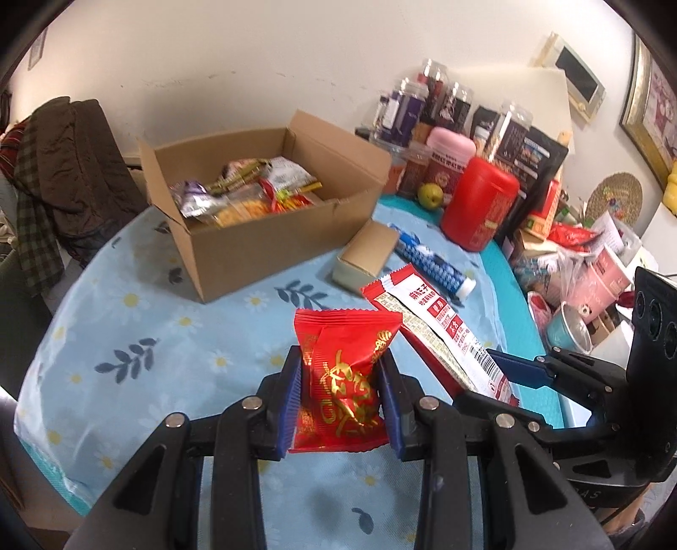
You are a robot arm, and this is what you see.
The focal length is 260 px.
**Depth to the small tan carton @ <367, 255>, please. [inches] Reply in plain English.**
The small tan carton @ <367, 255> sits 11in from the camera.

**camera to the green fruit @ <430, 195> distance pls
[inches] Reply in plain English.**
Looking through the camera, the green fruit @ <430, 195> is about 18in away.

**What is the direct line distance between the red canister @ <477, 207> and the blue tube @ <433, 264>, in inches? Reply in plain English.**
Measured point to point, the red canister @ <477, 207> and the blue tube @ <433, 264> are 6in apart.

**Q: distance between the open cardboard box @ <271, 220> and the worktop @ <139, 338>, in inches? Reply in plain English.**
distance from the open cardboard box @ <271, 220> to the worktop @ <139, 338> is roughly 6in

